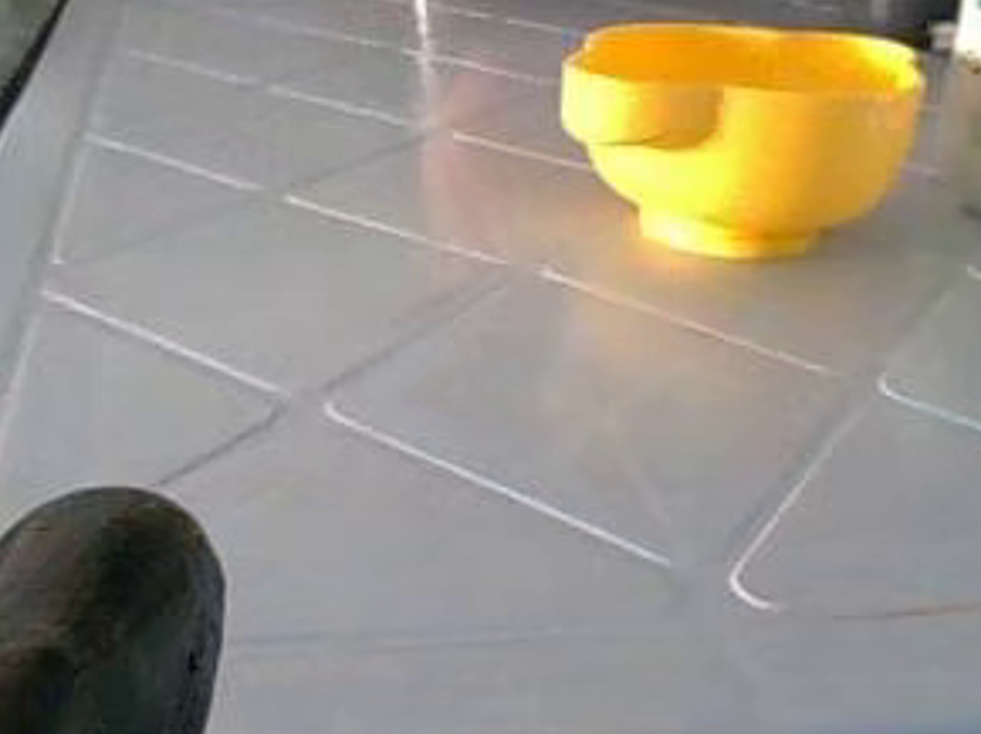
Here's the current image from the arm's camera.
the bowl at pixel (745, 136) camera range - 38.5 cm
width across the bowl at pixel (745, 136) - 10.1 cm
